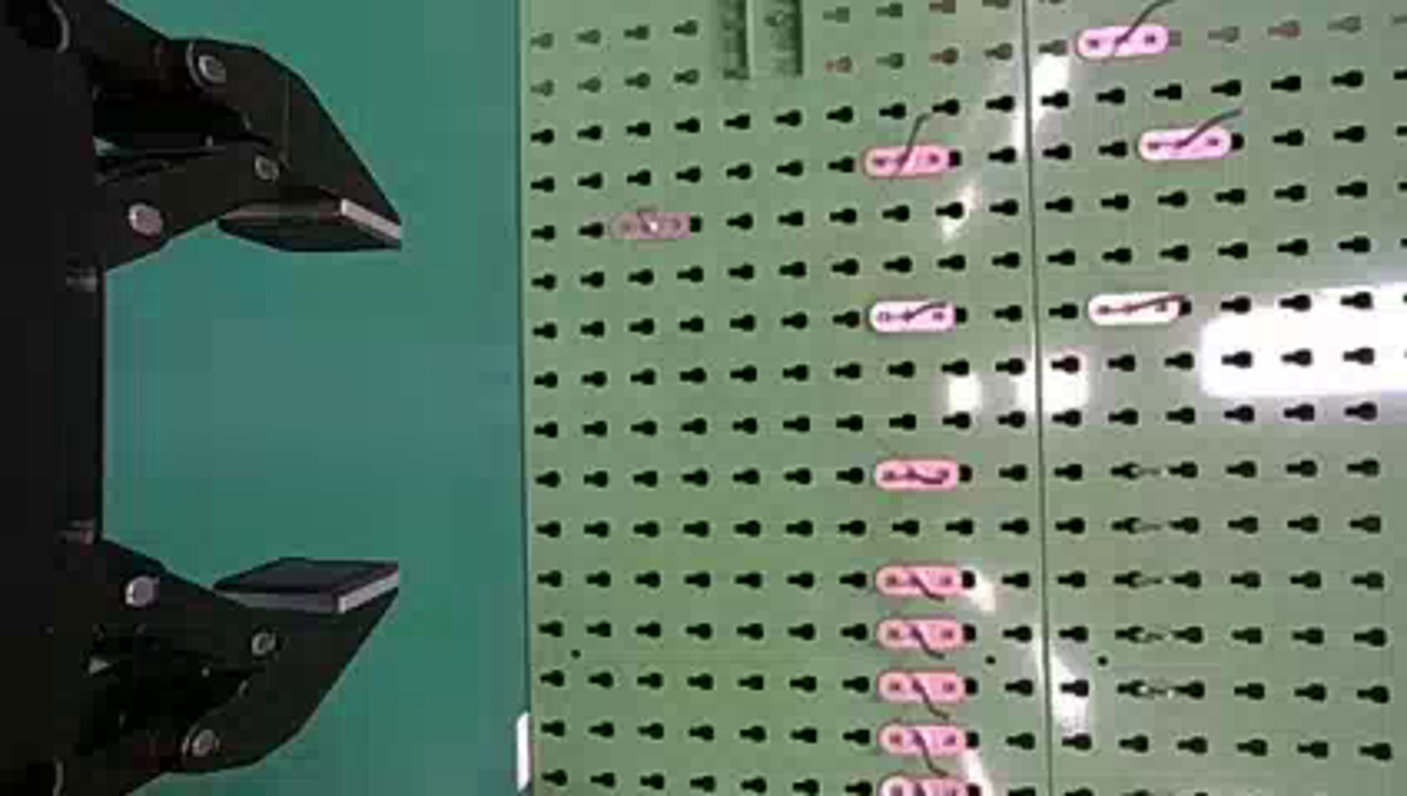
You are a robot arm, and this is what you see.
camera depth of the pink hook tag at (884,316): 68 centimeters
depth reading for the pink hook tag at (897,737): 67 centimeters
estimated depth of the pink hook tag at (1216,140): 64 centimeters
